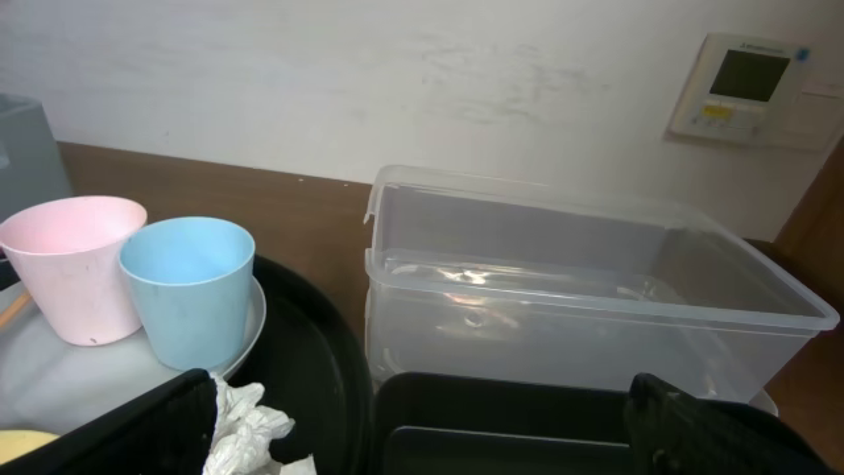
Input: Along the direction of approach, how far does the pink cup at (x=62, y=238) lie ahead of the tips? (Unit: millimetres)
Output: 192 mm
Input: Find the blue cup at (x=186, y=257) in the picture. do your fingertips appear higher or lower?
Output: lower
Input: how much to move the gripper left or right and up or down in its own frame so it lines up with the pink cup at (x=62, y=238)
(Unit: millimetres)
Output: left 246 mm; down 52 mm
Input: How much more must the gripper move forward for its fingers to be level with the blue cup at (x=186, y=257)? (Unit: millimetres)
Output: 192 mm
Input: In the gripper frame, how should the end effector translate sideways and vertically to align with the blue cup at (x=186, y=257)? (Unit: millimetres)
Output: left 163 mm; down 67 mm
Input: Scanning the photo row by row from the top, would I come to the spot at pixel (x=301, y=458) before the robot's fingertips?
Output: no
